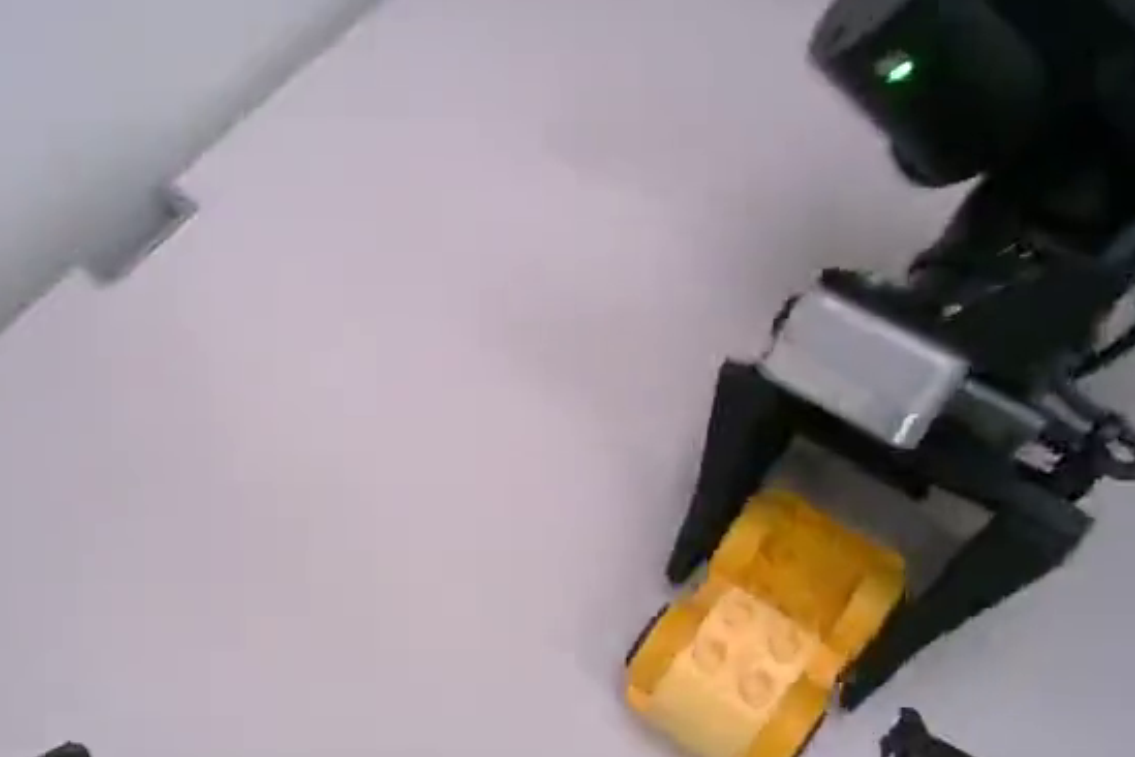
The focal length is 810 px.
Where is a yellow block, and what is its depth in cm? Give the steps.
Position in the image: (734, 671)
Opposite edges: (686, 748), (836, 522)
Span in the image = sqrt((836 - 686)^2 + (748 - 522)^2) = 271 px
Real span ≈ 8.9 cm
Distance from the camera = focal length * real span / span in the image = 810 * 8.9 / 271 = 26.6 cm
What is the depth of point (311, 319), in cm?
37.6
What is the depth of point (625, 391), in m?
0.333
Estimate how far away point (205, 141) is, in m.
0.464
